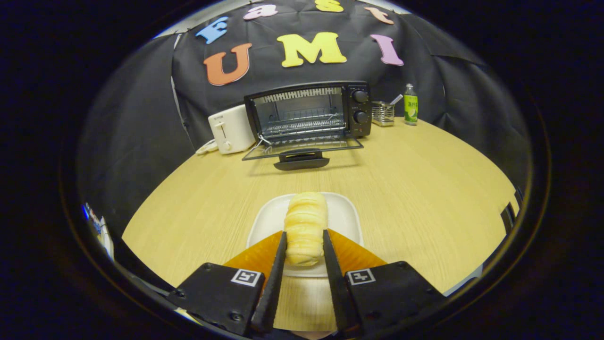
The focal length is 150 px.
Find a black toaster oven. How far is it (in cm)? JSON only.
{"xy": [308, 113], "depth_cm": 55.9}
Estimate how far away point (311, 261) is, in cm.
11.7
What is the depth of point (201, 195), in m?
0.284
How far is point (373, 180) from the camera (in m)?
0.254
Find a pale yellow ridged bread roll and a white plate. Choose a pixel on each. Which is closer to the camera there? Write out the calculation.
Pale yellow ridged bread roll: at (305, 222), depth: about 14.5 cm
White plate: at (348, 212), depth: about 19.3 cm
Comparison: 14.5 < 19.3
Closer: pale yellow ridged bread roll
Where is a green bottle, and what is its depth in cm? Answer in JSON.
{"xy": [410, 105], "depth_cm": 44.8}
